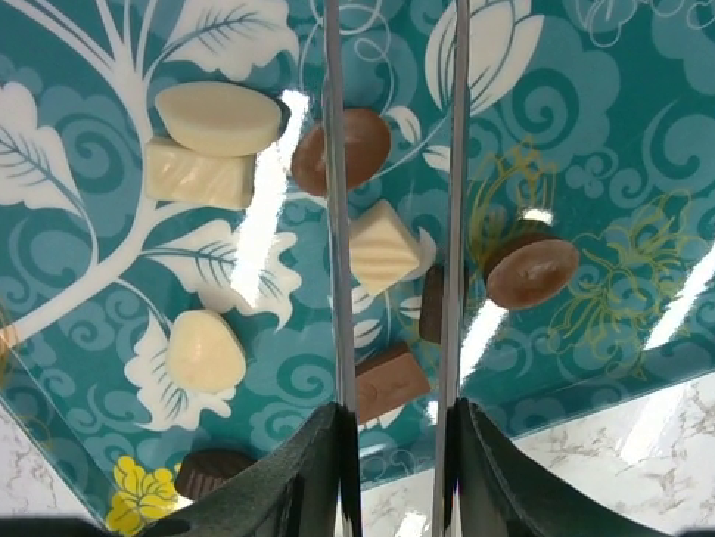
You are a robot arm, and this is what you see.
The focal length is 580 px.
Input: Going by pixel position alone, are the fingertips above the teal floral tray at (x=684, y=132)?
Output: No
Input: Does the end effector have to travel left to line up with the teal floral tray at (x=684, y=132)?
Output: No
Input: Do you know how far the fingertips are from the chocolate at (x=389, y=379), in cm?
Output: 8.7
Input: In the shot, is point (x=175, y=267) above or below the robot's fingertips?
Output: Above
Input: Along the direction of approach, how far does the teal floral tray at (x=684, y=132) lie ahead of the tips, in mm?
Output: 117
